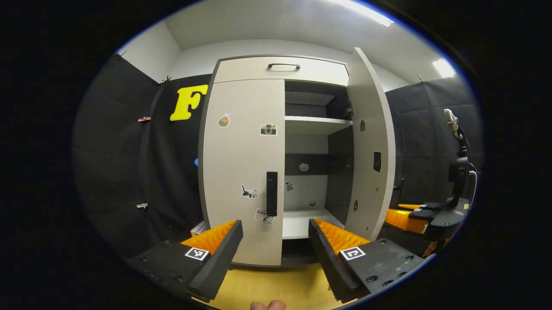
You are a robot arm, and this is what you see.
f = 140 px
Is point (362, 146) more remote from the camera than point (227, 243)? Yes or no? yes
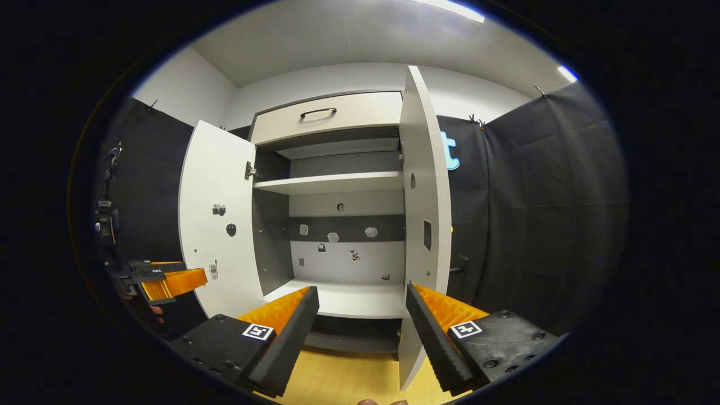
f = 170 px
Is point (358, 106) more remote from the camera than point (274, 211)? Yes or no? no
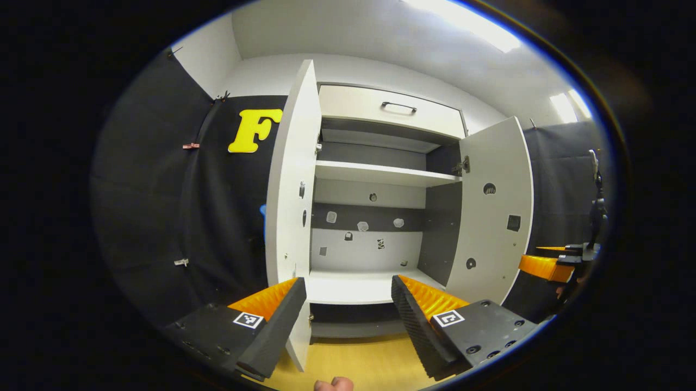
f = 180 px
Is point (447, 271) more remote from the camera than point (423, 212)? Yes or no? no
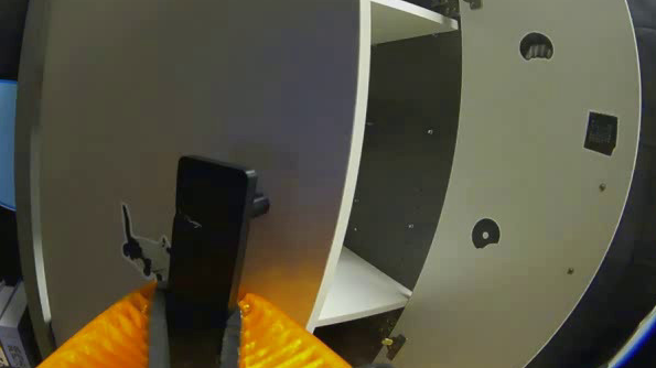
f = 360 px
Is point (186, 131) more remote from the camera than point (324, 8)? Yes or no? yes
